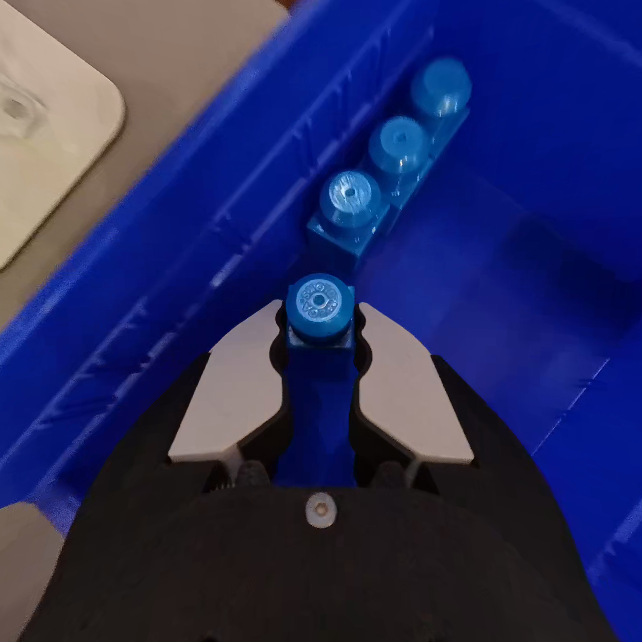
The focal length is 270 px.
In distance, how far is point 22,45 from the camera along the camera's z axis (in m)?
0.192

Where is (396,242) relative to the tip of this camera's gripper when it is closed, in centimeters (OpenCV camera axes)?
(4.7, -4.2, 2.5)

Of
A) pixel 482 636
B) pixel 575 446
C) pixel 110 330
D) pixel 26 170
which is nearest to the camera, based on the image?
pixel 482 636

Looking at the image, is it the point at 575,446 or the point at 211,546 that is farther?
the point at 575,446

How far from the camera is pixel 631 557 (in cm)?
10.0

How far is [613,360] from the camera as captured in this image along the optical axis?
0.156 metres

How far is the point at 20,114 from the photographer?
0.561 feet

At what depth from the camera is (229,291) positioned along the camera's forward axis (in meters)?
0.135

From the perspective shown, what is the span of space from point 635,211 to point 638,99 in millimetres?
52

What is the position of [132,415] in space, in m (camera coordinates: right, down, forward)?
(-0.096, 0.048, 0.137)

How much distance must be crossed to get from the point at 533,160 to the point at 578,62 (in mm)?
42

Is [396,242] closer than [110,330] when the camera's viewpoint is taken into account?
No

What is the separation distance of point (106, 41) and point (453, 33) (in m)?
0.236

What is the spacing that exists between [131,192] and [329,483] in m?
0.169

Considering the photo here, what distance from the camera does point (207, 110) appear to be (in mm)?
75

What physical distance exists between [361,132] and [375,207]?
4.7 centimetres

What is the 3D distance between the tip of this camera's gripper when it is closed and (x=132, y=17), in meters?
0.255

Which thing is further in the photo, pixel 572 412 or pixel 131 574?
pixel 572 412

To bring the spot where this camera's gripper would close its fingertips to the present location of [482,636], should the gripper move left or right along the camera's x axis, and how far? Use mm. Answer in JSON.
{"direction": "right", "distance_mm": 22}

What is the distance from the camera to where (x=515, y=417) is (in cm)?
15.8

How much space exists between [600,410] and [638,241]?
0.090 metres

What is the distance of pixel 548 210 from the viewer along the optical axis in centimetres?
15.8

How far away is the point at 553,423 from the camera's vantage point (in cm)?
15.6

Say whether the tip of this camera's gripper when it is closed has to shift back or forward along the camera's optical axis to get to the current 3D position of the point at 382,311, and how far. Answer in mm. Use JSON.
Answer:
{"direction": "forward", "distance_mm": 22}

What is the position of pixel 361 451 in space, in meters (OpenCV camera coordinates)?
(0.012, 0.037, 0.076)

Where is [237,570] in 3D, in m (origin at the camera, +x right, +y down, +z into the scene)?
(-0.013, 0.040, 0.043)

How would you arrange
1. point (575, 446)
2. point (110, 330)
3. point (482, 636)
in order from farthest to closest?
point (575, 446) → point (110, 330) → point (482, 636)
